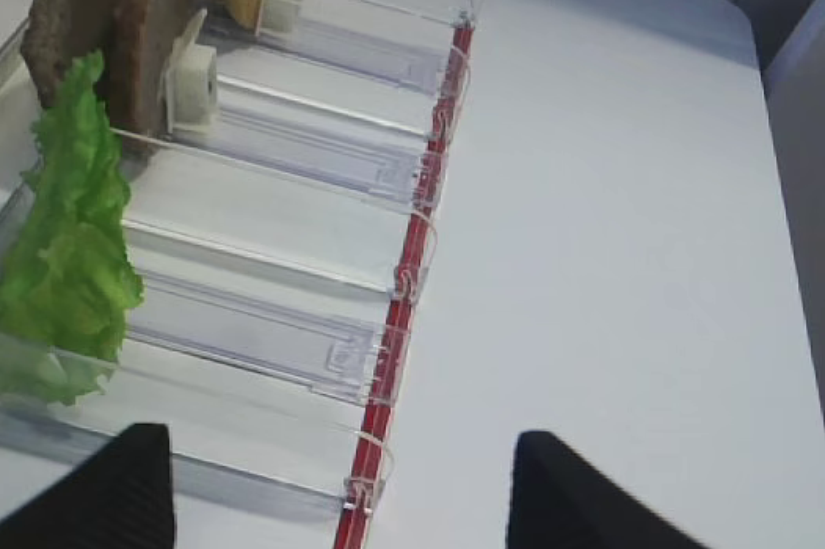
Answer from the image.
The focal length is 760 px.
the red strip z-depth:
33 cm.
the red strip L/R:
Right.
